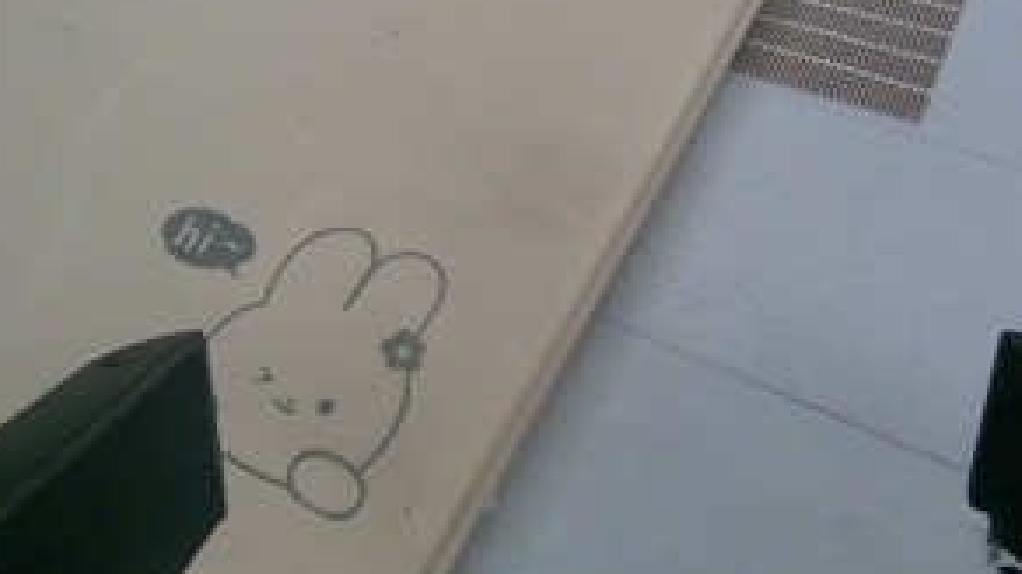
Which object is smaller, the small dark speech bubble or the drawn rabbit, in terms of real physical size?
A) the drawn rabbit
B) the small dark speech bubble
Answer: B)
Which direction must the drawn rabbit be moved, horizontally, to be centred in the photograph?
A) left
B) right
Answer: B)
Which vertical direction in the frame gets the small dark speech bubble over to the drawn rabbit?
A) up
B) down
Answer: B)
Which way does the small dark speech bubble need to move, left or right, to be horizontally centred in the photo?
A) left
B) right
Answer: B)
